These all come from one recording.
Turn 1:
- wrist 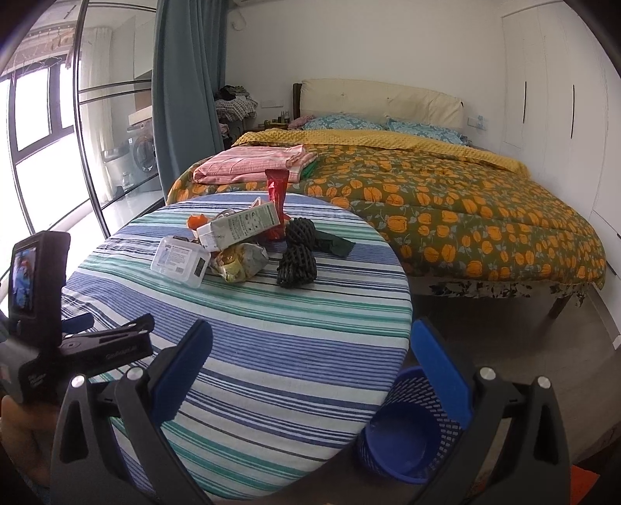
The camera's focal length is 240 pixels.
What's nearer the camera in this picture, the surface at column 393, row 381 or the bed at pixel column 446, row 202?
The surface at column 393, row 381 is the nearer one.
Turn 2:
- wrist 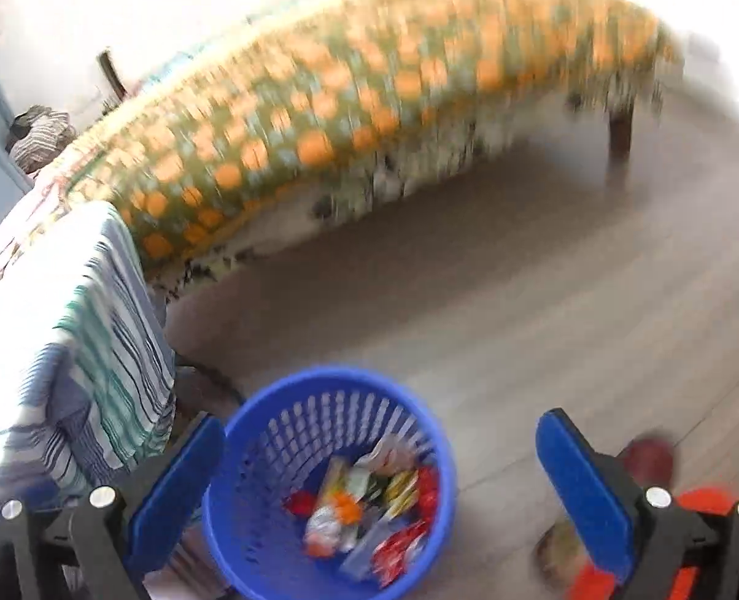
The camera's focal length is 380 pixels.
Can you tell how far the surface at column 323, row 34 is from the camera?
Roughly 0.645 m from the viewpoint.
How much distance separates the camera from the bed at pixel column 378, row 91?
It's about 0.501 m away.
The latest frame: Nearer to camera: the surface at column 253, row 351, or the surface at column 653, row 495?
The surface at column 653, row 495 is closer.
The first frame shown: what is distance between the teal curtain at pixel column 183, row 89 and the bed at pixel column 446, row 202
Roughly 1.975 m in a straight line.
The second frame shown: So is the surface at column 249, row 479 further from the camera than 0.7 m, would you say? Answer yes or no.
no
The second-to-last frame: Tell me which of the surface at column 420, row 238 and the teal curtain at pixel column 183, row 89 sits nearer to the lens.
The surface at column 420, row 238 is closer.
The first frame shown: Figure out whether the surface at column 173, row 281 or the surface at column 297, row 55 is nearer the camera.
The surface at column 173, row 281 is nearer.
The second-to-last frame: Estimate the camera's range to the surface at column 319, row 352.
0.237 m from the camera.
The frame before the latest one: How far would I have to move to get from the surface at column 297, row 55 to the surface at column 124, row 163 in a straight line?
Straight line: 2.283 m.
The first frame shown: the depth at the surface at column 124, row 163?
The depth is 2.002 m.
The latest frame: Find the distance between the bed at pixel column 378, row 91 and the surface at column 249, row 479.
Looks like 0.554 m.
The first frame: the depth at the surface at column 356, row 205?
The camera is 0.579 m from the surface at column 356, row 205.
